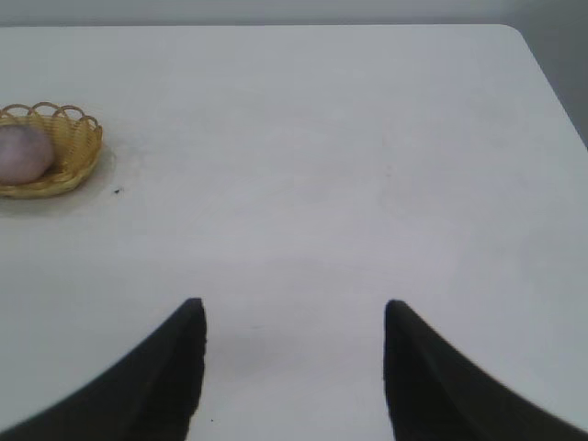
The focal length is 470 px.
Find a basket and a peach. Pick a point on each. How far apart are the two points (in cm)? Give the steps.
Basket: at (74, 152), depth ~ 44.6 cm
Peach: at (25, 152), depth ~ 41.0 cm
Gap in the image plane ~ 2.6 cm
Depth gap = 44.6 - 41.0 = 3.6 cm
Straight-line distance = sqrt(gap in the image plane**2 + depth gap**2) = sqrt(2.6**2 + 3.6**2) = 4.4 cm
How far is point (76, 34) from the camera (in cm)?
63.3
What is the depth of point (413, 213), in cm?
41.5
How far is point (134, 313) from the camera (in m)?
0.355
